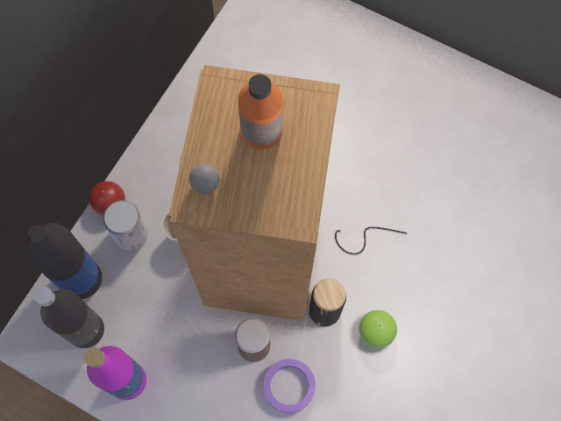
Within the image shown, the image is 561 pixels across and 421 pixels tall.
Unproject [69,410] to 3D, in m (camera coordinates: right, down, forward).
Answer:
(-0.666, 0.633, 2.408)

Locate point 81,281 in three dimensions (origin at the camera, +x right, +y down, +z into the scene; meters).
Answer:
(-0.386, 0.139, 1.481)

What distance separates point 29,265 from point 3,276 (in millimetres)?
105

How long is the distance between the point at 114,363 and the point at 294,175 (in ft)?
1.587

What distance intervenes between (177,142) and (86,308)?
456 mm

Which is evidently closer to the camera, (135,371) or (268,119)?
(268,119)

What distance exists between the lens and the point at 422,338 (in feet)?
5.087

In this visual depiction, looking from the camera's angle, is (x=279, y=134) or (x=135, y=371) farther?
(x=135, y=371)

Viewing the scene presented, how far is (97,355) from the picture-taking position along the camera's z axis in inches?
48.66

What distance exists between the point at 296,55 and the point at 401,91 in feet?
0.844

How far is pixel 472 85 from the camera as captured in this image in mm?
1748

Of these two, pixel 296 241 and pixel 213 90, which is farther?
pixel 213 90

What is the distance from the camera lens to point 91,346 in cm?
153.5

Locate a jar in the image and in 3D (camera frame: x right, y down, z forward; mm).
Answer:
(327, 302), at (87, 171, 1419)

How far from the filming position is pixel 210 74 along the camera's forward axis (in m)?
1.145

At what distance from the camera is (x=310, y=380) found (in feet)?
4.913

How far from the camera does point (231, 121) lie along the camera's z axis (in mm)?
1119

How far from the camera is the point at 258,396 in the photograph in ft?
4.955
